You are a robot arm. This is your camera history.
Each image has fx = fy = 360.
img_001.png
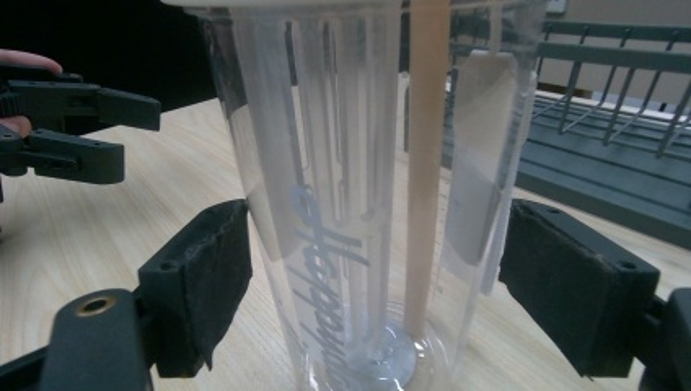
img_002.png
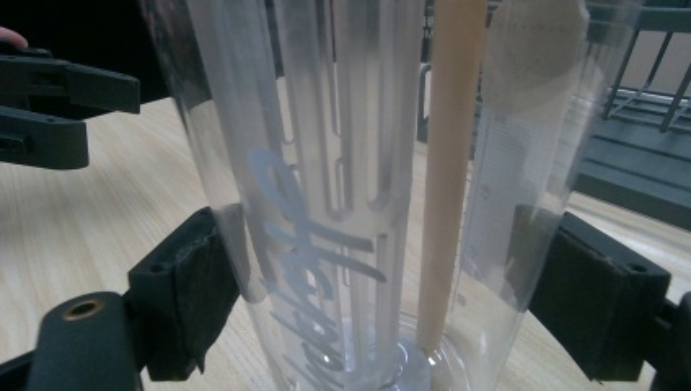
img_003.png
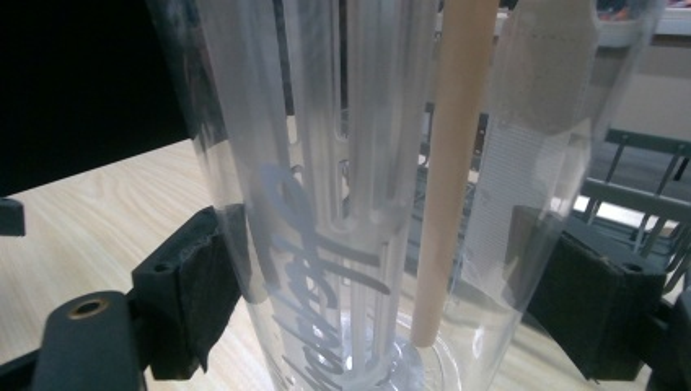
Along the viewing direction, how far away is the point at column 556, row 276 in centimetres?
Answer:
7.6cm
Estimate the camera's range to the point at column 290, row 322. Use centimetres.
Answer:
7.8cm
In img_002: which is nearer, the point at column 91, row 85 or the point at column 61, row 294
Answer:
the point at column 61, row 294
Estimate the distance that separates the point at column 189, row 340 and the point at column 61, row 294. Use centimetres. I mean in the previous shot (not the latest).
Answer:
16.2cm
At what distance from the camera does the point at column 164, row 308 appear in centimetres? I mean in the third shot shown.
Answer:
6.4cm
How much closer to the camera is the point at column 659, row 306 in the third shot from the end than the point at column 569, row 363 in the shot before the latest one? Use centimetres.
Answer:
7.0cm
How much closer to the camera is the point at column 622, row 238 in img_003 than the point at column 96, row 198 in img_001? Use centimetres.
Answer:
5.9cm
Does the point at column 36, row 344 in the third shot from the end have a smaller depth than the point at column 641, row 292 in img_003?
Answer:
no
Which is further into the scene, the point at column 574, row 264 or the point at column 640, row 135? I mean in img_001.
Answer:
the point at column 640, row 135
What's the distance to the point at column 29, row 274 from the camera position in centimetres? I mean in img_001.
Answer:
22.2cm
